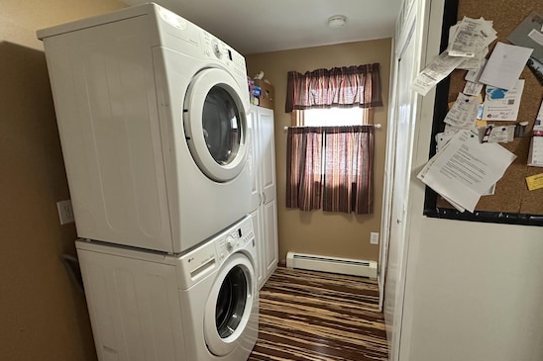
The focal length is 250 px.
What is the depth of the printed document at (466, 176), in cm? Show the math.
Edge pixels: (498, 143), (451, 204)
True span ≈ 26.3 cm
Span in the image = √((498 - 451)² + (204 - 143)²) = 77 px
Distance from the camera = focal length · true span / span in the image = 250 · 26.3 / 77 = 85.4 cm
